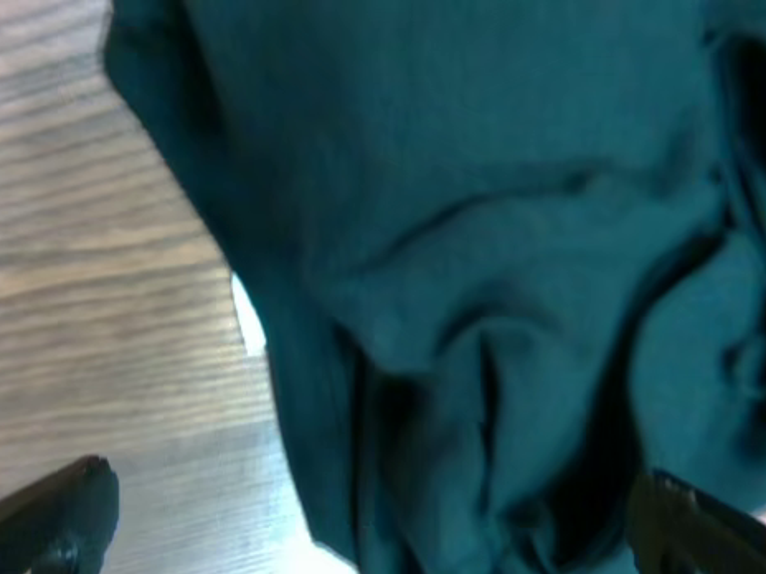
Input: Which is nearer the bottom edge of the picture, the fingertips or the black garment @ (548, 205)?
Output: the fingertips
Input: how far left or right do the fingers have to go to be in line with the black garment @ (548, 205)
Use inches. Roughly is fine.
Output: 2 in right
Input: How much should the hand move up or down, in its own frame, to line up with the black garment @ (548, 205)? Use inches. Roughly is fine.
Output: 1 in up
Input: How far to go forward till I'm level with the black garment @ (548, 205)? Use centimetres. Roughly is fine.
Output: ~9 cm
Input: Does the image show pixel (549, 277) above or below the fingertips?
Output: above
